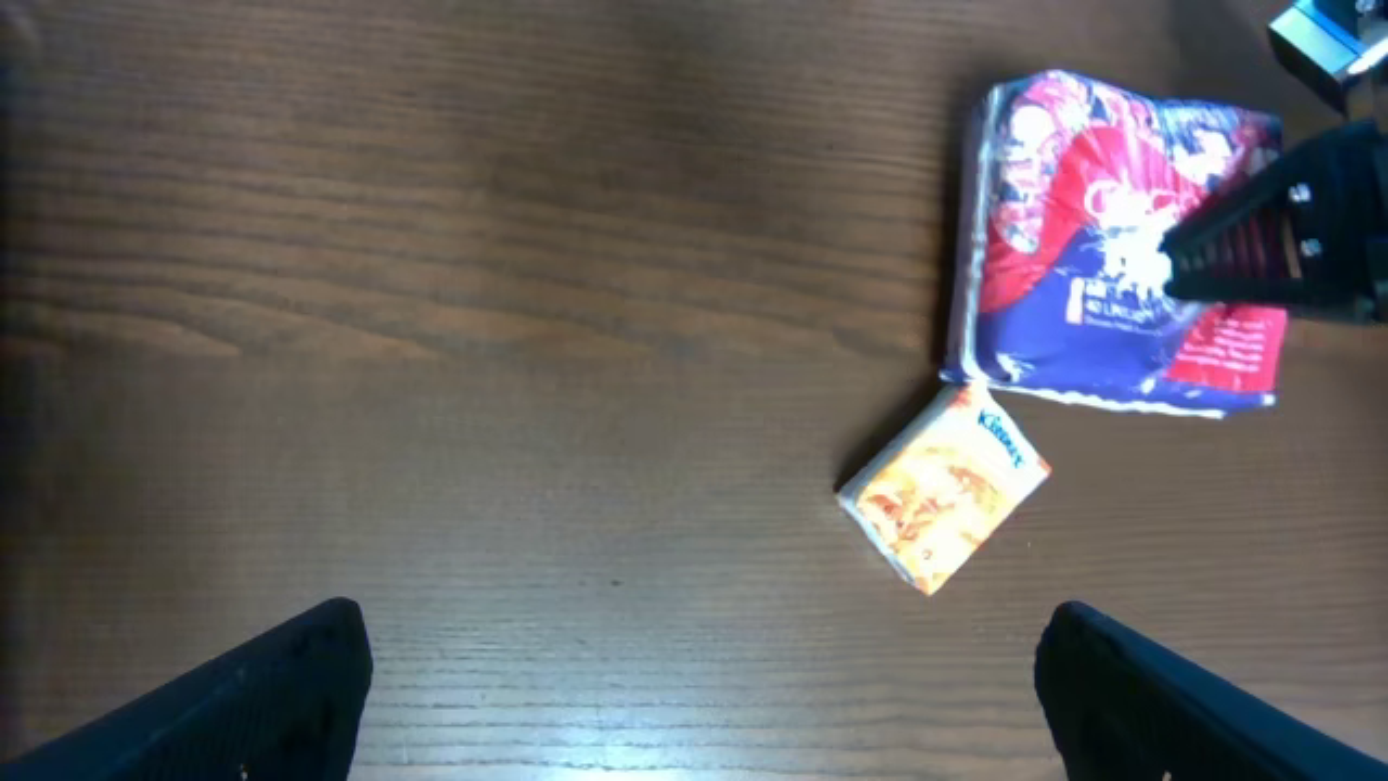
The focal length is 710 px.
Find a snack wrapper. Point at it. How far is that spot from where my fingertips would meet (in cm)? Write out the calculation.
Where the fingertips would meet: pixel (693, 642), depth ≈ 9.5 cm
Snack wrapper: pixel (937, 491), depth ≈ 28.4 cm
Forward = object depth - fingertip depth = 28.4 - 9.5 = 18.9 cm
Right of the fingertips ≈ 9.7 cm
Down from the fingertips ≈ 0.6 cm
Distance = sqrt(forward^2 + right^2 + down^2) = sqrt(18.9^2 + 9.7^2 + 0.6^2) = 21.3 cm
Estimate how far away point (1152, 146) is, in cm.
27.6
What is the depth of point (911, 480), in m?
0.283
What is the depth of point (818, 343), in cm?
30.9
